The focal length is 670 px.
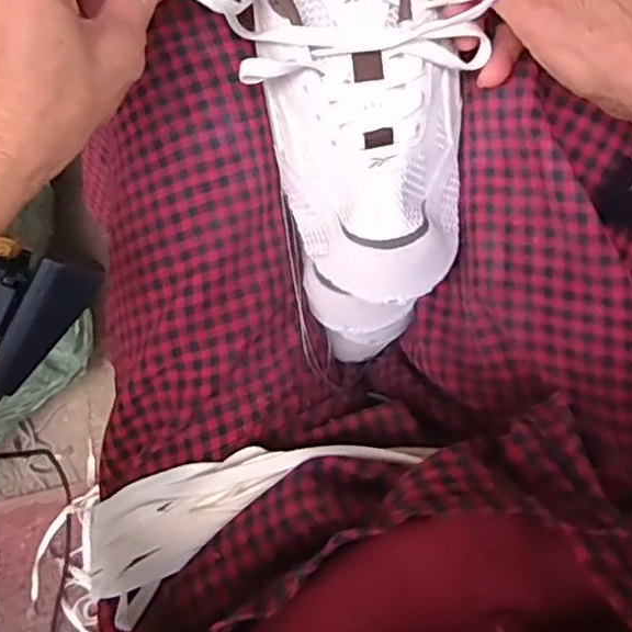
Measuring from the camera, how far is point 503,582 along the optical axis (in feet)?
0.829

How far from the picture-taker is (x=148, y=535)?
36.8 centimetres

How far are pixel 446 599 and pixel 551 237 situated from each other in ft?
0.644

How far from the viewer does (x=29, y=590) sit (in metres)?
0.725

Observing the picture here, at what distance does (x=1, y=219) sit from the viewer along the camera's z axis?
0.834ft

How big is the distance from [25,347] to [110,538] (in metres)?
0.146

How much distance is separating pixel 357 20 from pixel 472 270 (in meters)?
0.147

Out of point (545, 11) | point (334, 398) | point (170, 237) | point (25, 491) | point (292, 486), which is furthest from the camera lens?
point (25, 491)

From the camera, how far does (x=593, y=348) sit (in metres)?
0.358

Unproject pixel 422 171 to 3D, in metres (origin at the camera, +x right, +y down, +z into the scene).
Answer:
(0.057, -0.078, 0.361)

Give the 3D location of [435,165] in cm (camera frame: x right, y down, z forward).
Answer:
(6.5, -8.3, 36.9)

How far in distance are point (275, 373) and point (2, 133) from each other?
19.8 centimetres

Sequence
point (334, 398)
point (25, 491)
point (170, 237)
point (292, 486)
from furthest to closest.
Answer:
point (25, 491), point (334, 398), point (170, 237), point (292, 486)

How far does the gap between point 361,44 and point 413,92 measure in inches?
1.40

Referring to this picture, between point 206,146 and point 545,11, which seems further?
point 206,146

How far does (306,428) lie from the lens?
38.4 cm

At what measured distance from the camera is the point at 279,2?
0.328 meters

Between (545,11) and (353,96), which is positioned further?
(353,96)

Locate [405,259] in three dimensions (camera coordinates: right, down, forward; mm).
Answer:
(46, -30, 354)

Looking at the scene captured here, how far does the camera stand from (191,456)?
1.216 feet

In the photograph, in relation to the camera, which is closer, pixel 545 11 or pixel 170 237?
pixel 545 11

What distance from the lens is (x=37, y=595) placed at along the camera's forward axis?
726 mm

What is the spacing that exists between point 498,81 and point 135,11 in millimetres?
183
